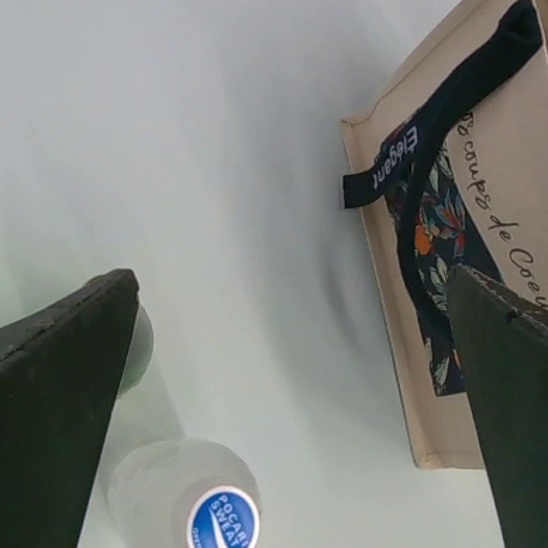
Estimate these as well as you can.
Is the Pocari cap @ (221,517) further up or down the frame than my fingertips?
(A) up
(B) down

(B)

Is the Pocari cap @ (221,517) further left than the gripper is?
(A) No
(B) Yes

(B)

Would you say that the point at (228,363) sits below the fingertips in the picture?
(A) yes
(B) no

(A)

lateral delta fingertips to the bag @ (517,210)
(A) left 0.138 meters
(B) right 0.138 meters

(B)

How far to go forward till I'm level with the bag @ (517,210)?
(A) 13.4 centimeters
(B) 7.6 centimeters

(A)

